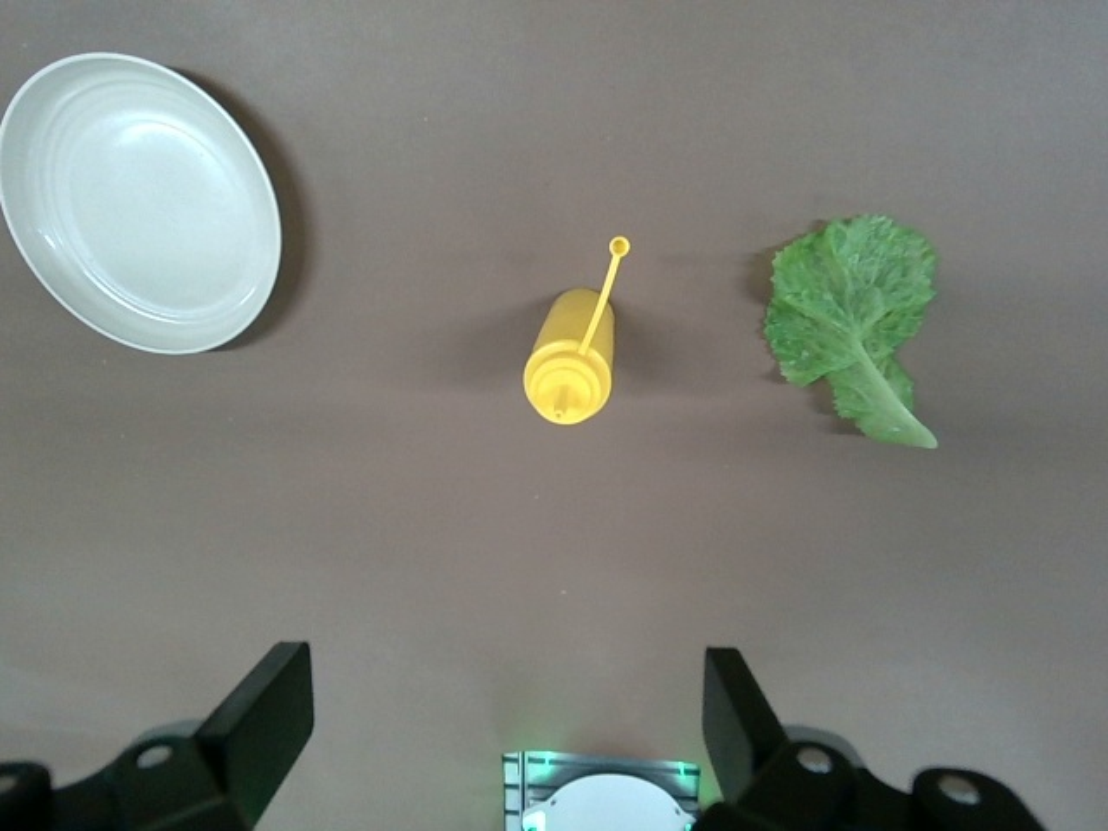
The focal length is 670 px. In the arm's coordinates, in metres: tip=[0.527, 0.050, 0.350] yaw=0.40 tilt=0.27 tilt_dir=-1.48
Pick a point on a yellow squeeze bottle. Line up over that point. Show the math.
Yellow squeeze bottle: at (566, 373)
Going straight down, the gripper lands at: (565, 395)
Error right in the image ≈ 0.002 m
Error up in the image ≈ 0.011 m
Image right, in the arm's axes = (cos(yaw), sin(yaw)) = (cos(0.40), sin(0.40)) = (0.921, 0.389)
Image up, in the arm's axes = (-sin(yaw), cos(yaw)) = (-0.389, 0.921)
Move = error right × image right + error up × image up = 0.002 × (0.921, 0.389) + 0.011 × (-0.389, 0.921) = (-0.002, 0.011) m
New position = tip + move = (0.527, 0.050) + (-0.002, 0.011) = (0.525, 0.061) m
Length of the move = √((-0.002)² + 0.011²) = 0.011 m
Lined up before the move (within 0.02 m)? 0.011 < 0.02, so yes
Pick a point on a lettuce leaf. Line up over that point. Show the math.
Lettuce leaf: at (852, 281)
Going straight down, the gripper lands at: (565, 395)
Error right in the image ≈ 0.184 m
Error up in the image ≈ 0.036 m
Image right, in the arm's axes = (cos(yaw), sin(yaw)) = (cos(0.40), sin(0.40)) = (0.921, 0.389)
Image up, in the arm's axes = (-sin(yaw), cos(yaw)) = (-0.389, 0.921)
Move = error right × image right + error up × image up = 0.184 × (0.921, 0.389) + 0.036 × (-0.389, 0.921) = (0.155, 0.105) m
New position = tip + move = (0.527, 0.050) + (0.155, 0.105) = (0.682, 0.155) m
Length of the move = √(0.155² + 0.105²) = 0.187 m
Lined up before the move (within 0.02 m)? 0.187 ≥ 0.02, so no
